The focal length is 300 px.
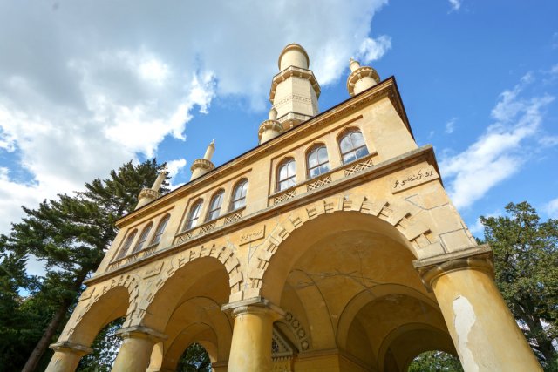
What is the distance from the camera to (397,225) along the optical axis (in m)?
6.13

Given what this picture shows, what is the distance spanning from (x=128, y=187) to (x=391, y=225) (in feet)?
77.8

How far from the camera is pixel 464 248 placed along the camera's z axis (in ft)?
16.5

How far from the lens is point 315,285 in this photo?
33.4 ft

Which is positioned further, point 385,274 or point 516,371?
point 385,274

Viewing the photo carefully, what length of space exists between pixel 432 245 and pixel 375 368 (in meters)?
8.36

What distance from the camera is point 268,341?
6.59 m

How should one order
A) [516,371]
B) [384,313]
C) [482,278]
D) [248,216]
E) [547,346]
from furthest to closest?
[547,346]
[384,313]
[248,216]
[482,278]
[516,371]

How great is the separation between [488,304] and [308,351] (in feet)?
23.7

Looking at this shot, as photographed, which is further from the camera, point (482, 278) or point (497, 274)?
point (497, 274)

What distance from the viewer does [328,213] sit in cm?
741

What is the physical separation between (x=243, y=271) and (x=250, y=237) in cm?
101

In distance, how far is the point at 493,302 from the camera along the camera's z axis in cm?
449

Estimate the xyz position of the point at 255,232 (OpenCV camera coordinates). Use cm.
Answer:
(-65, 131, 839)

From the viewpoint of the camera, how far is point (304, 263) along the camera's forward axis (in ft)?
31.4

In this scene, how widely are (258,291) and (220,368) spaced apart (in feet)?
26.8

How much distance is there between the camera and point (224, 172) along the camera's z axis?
1188 cm

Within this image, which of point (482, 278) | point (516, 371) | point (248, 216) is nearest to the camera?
point (516, 371)

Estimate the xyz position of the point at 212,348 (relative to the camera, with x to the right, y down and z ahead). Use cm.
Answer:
(-331, 805, 1473)

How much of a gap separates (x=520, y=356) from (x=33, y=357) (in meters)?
20.9

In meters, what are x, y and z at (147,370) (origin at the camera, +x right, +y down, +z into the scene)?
(-6.13, 8.63, 13.84)

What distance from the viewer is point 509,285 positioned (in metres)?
17.5

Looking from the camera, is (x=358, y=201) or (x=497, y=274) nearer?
(x=358, y=201)
